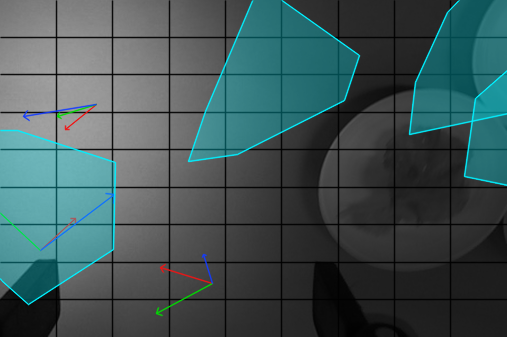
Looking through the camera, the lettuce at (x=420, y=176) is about 20 inches away.
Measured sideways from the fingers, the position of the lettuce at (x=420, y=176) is 10 inches to the right.
